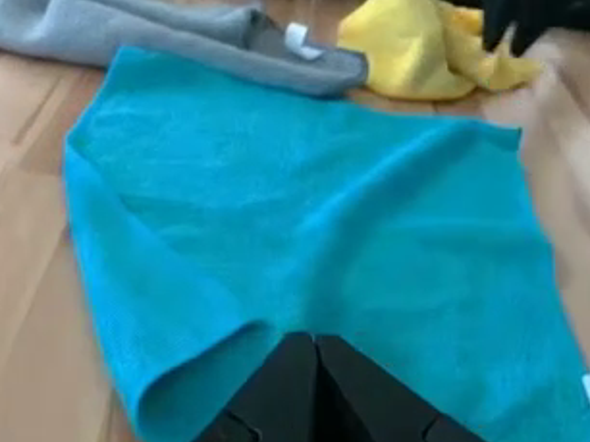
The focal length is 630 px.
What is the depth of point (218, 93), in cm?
43.4
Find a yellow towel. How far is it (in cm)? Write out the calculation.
Pixel: (409, 29)
Opposite edges: (354, 13), (503, 90)
Span in the image = √((503 − 354)² + (90 − 13)²) = 168 px
Actual span ≈ 13.7 cm
Depth = focal length × actual span ÷ span in the image = 630 × 13.7 ÷ 168 = 51.4 cm
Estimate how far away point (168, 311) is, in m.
0.27
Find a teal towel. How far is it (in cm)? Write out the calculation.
Pixel: (282, 213)
Opposite edges: (76, 244), (554, 285)
Span in the image = √((554 − 76)² + (285 − 244)²) = 480 px
Actual span ≈ 24.8 cm
Depth = focal length × actual span ÷ span in the image = 630 × 24.8 ÷ 480 = 32.5 cm
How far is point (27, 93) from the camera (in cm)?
40.3
